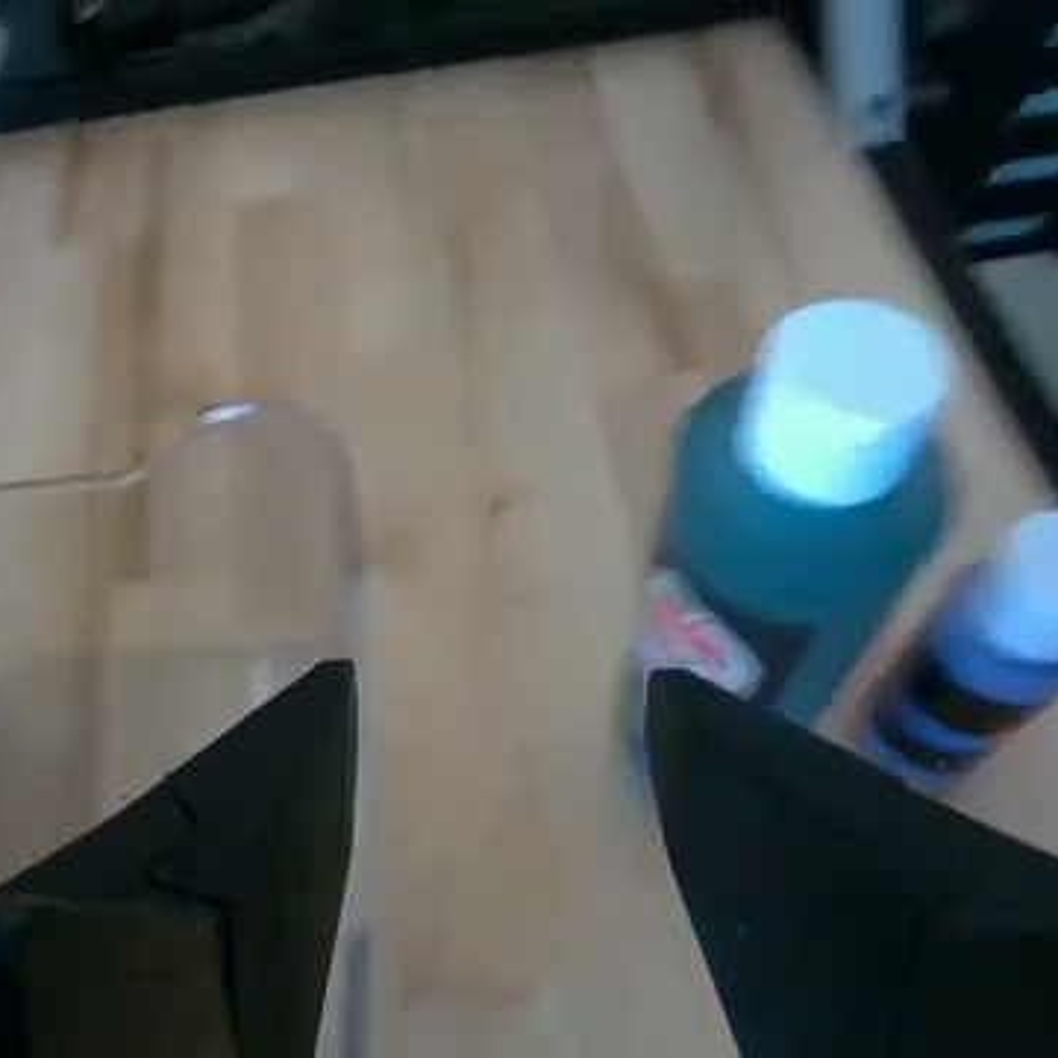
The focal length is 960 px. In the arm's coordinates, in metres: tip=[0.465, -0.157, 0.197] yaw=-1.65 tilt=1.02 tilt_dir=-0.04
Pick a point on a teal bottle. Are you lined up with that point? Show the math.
Teal bottle: at (797, 530)
Where the gripper would land if lowered vertically: (498, 1028)
Gap right in the picture: about 0.053 m
Gap up in the picture: about 0.046 m
Picture right, in the arm's axes = (cos(yaw), sin(yaw)) = (cos(-1.65), sin(-1.65)) = (-0.079, -0.997)
Picture up, in the arm's axes = (-sin(yaw), cos(yaw)) = (0.997, -0.079)
Move = gap right * picture right + gap up * picture up = 0.053 * (-0.079, -0.997) + 0.046 * (0.997, -0.079) = (0.042, -0.056) m
Target = tip + move = (0.465, -0.157) + (0.042, -0.056) = (0.507, -0.213) m
Distance to move = sqrt(0.042^2 + (-0.056)^2) = 0.070 m
Lined up (within 0.02 m)? 0.070 >= 0.02, so no
